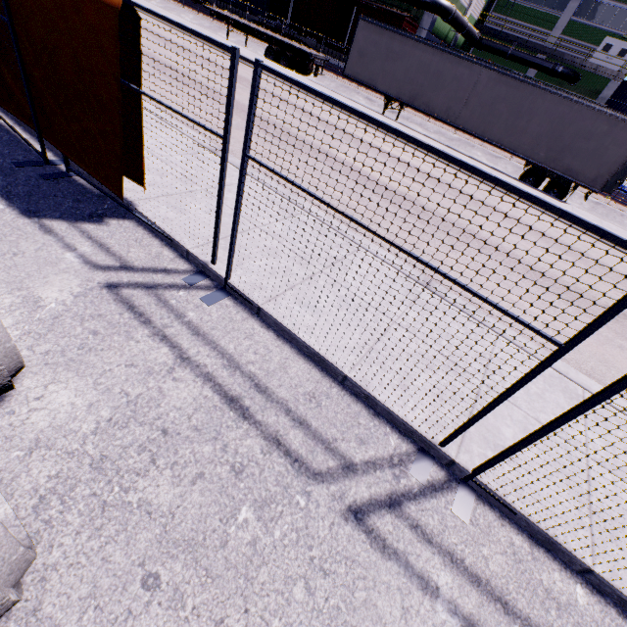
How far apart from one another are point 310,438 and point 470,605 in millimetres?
1605

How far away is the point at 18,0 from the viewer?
3.42 m

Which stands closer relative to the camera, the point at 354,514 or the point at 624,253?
the point at 354,514

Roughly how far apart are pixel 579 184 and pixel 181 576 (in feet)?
65.8

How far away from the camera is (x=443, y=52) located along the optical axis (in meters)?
15.9

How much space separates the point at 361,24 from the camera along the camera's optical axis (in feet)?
57.5

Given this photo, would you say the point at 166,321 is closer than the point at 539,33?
Yes

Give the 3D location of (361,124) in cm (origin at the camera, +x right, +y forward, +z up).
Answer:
(225, 1484, 892)

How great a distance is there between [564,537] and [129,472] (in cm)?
354

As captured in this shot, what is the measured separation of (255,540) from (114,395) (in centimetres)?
156

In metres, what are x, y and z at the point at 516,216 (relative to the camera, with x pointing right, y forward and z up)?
(7.22, 11.14, 3.46)

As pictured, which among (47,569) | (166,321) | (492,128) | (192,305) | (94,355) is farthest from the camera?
(492,128)

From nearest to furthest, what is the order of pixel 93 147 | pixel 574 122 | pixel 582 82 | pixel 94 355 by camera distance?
pixel 94 355 < pixel 93 147 < pixel 574 122 < pixel 582 82

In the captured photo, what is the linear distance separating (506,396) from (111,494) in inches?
113

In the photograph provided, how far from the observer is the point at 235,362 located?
3115 mm

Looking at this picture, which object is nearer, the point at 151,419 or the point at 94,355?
the point at 151,419

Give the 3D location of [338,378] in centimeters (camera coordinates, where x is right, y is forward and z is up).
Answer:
(27, 333, -69)

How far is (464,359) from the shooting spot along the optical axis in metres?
4.00

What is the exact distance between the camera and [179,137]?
21.2 feet

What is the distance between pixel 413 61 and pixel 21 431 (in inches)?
854

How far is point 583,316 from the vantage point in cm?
664

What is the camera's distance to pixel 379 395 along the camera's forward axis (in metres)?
3.12

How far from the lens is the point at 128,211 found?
4.25 meters
